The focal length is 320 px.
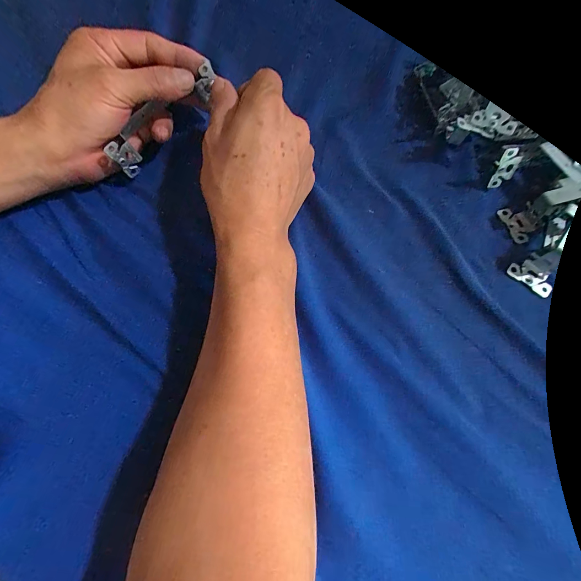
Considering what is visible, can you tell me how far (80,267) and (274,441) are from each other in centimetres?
20.9

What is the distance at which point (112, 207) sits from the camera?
0.28 metres

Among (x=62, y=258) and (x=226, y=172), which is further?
(x=62, y=258)

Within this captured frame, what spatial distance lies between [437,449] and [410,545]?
5.5 centimetres

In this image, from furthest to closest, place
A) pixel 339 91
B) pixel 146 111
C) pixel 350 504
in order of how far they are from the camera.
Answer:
pixel 146 111, pixel 339 91, pixel 350 504

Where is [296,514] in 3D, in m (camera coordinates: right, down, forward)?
(0.003, 0.099, 0.143)

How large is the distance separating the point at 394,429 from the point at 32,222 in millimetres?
317

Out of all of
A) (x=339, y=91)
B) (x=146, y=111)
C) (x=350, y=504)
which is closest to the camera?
(x=350, y=504)

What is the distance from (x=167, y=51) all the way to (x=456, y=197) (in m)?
0.26

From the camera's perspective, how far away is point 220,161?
214 mm

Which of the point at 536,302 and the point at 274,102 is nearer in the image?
the point at 274,102

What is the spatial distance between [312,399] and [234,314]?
3.31 inches

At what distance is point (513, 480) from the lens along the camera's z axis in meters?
0.20

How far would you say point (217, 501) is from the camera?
5.48 inches

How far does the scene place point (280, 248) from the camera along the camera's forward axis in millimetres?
213

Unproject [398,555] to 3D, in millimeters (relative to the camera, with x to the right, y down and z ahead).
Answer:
(61, 151, 184)

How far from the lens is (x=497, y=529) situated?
0.616 ft

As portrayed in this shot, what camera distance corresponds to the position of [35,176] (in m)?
0.24

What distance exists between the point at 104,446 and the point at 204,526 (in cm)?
11.8

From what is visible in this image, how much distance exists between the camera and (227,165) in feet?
0.69

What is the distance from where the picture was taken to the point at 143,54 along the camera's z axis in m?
0.26

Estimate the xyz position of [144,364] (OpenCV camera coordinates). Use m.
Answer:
(-0.102, 0.051, 0.226)

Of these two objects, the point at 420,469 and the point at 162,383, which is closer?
the point at 420,469
